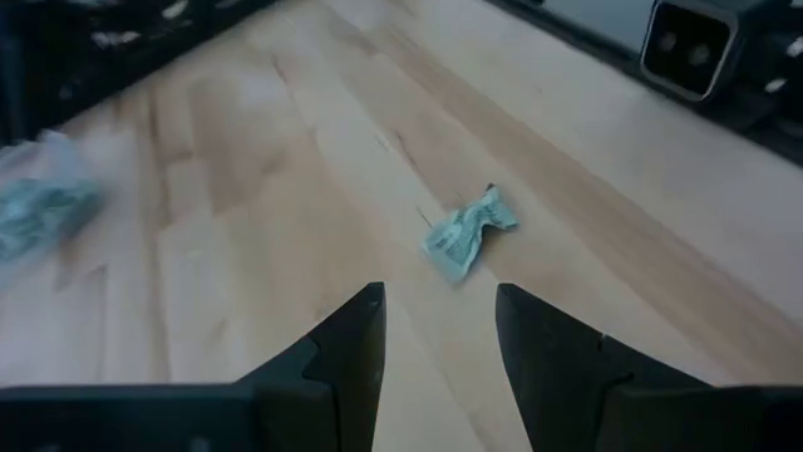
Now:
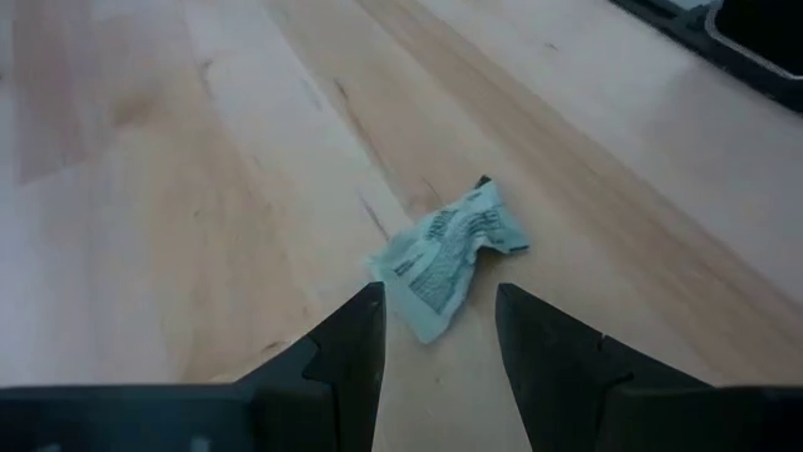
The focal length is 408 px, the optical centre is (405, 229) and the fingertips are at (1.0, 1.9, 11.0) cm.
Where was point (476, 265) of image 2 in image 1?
[482, 236]
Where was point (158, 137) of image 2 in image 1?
[289, 180]
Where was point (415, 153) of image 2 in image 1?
[448, 173]
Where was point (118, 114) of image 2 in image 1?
[263, 168]
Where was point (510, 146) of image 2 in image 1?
[508, 162]
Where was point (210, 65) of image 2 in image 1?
[315, 132]
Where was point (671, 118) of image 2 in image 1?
[622, 133]
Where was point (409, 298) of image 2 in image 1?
[444, 259]
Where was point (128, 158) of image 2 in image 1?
[273, 194]
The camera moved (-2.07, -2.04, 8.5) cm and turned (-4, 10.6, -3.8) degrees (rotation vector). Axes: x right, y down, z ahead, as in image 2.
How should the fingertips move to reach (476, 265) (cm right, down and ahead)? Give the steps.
In image 1: (482, 236)
Lens distortion: small
With the camera's turn undone = (482, 236) rotated by (4, -10.6, 3.8) degrees = (406, 210)
Disparity in x = 406 - 476 = -70 px
Pixels from centre = 406 - 405 = 1 px
Depth = (focal length · move right - pixels from centre · move ahead) / disparity = (408 · (-2.07) - 1 · 8.5) / (-70) = (-844.56 - 8.5) / (-70) = -853.06 / (-70) = 12.2 cm
Right of the camera = (x - centre x) · depth / focal length = (476 - 405) · 12.2 / 408 = 2.1 cm
Down from the camera = (y - centre y) · depth / focal length = (265 - 229) · 12.2 / 408 = 1.1 cm
From the fingertips = (right, down, depth) - fingertips = (2.1, 1.1, 12.2) - (1.0, 1.9, 11.0) = (1.1, -0.8, 1.2) cm
Is that point where the fingertips would close? maybe
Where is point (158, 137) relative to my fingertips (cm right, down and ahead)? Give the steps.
In image 1: (289, 180)
Lens distortion: small
With the camera's turn undone = (289, 180) rotated by (4, -10.6, 3.8) degrees = (205, 135)
Disparity in x = 205 - 158 = 47 px
Pixels from centre = 205 - 405 = -200 px
Depth = (focal length · move right - pixels from centre · move ahead) / disparity = (408 · (-2.07) - (-200) · 8.5) / 47 = (-844.56 - (-1700)) / 47 = 855.44 / 47 = 18.2 cm
Right of the camera = (x - centre x) · depth / focal length = (158 - 405) · 18.2 / 408 = -11.0 cm
Down from the camera = (y - centre y) · depth / focal length = (137 - 229) · 18.2 / 408 = -4.1 cm
From the fingertips = (right, down, depth) - fingertips = (-11.0, -4.1, 18.2) - (1.0, 1.9, 11.0) = (-12.0, -6.0, 7.2) cm
Is that point where the fingertips would close? no
